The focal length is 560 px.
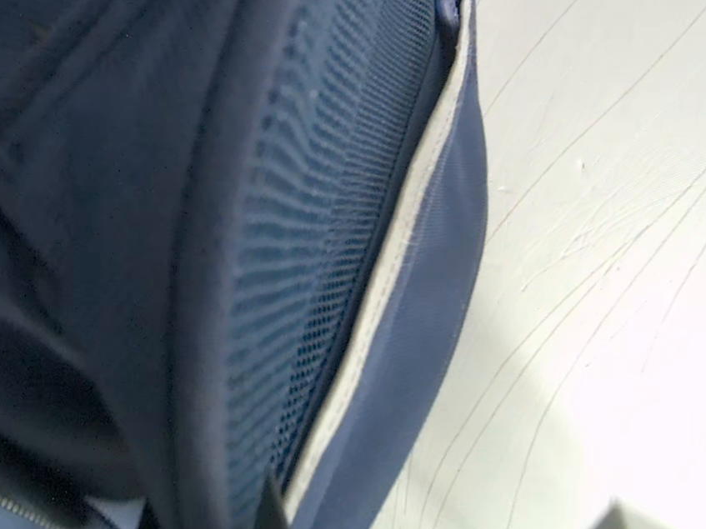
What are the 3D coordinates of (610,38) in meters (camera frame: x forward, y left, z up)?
(0.666, -0.262, 0.230)

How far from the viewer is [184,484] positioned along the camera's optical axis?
0.08 meters

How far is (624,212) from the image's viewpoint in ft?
2.22

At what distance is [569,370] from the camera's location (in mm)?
707

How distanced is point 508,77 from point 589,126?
0.315 ft

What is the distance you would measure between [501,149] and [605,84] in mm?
116

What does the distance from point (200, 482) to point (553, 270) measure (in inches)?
26.24

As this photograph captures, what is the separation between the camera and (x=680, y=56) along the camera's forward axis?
648 millimetres

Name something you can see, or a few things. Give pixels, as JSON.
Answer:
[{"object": "mesh pocket", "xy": [325, 177]}]

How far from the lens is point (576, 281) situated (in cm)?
69.6

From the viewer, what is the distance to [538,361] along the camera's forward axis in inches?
28.18

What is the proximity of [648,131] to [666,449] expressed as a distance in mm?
296

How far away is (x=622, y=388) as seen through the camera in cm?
69.2

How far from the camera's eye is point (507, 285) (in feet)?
2.36

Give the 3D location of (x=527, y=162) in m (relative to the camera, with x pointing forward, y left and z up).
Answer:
(0.701, -0.186, 0.113)
